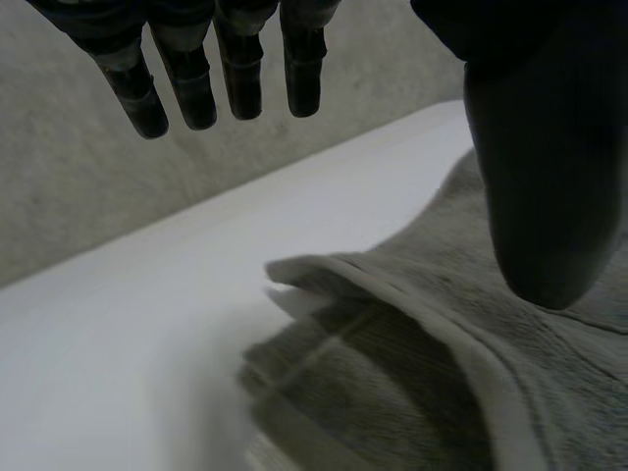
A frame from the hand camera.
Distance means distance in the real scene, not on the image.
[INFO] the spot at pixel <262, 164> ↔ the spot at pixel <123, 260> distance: 31.9 cm.
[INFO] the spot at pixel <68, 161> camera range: 57.3 cm.
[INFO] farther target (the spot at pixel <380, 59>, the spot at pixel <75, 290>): The spot at pixel <380, 59>.
